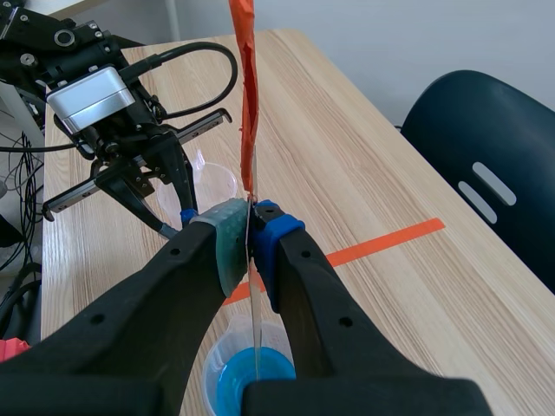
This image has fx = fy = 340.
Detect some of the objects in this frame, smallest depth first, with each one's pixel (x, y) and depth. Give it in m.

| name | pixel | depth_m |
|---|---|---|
| clear cup | [228, 367] | 0.331 |
| blue liquid | [239, 370] | 0.335 |
| clear cup | [214, 184] | 0.441 |
| orange tape strip | [337, 258] | 0.452 |
| dark blue plastic chair | [492, 142] | 0.627 |

